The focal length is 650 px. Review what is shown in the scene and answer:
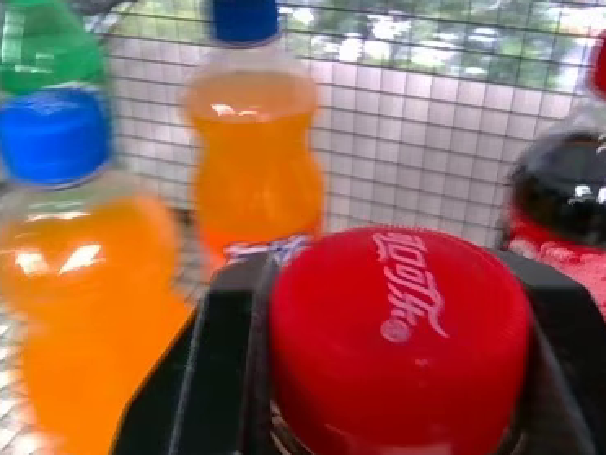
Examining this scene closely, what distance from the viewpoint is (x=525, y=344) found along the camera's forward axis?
70mm

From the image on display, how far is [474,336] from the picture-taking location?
0.225ft

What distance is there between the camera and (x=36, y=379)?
0.608ft

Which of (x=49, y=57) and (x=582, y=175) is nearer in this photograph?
(x=582, y=175)

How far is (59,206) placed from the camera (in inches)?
6.77

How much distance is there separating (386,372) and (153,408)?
2.4 centimetres

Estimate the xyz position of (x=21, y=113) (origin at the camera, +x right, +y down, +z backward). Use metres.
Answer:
(-0.073, -0.030, -0.164)

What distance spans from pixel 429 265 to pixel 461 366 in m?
0.01

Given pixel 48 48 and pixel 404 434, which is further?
pixel 48 48

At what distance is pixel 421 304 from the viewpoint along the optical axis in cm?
7.3

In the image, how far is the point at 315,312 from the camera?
7.2cm

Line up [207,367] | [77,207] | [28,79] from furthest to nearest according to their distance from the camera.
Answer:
[28,79] → [77,207] → [207,367]

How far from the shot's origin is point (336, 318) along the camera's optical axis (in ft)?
0.23

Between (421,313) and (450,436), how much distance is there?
13 mm

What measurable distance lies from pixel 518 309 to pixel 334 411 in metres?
0.02

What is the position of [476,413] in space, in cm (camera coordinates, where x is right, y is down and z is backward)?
(1.8, 2.0, -6.8)

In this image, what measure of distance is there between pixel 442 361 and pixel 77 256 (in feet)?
0.43

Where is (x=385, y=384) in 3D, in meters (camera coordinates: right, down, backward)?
(0.008, 0.016, -0.065)

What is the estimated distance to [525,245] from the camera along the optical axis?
228mm

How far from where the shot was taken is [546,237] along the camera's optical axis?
0.718 feet

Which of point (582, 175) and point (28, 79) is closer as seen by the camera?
point (582, 175)

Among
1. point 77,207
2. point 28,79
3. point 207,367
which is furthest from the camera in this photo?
point 28,79

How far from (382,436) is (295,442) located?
0.01 metres
